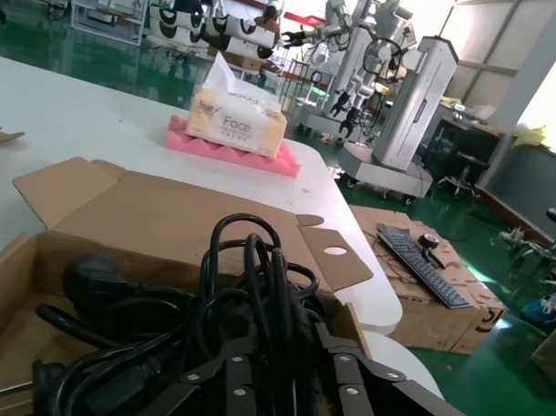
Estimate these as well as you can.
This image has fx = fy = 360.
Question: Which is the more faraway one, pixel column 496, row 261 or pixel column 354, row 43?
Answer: pixel column 354, row 43

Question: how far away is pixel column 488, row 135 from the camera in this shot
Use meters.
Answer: 3.3 m

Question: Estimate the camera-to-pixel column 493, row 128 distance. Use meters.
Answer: 3.5 m

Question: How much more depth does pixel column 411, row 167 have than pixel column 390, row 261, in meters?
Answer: 1.4 m

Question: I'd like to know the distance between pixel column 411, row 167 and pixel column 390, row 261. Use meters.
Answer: 1.6 m

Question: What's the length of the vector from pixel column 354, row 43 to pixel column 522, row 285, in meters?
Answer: 2.4 m

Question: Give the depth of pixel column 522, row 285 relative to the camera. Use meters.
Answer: 2.1 m

